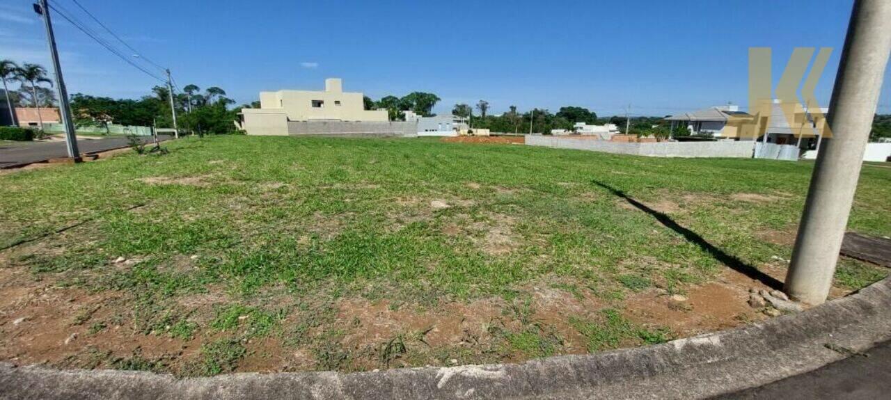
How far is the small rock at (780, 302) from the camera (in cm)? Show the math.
Edges: (761, 294), (803, 309)
Actual size ≈ 33.9 cm
Size in the image = √((803 - 761)² + (309 - 294)²) = 45 px
Focal length ≈ 380 px
Depth = focal length · actual size / size in the image = 380 · 33.9 / 45 = 286.3 cm
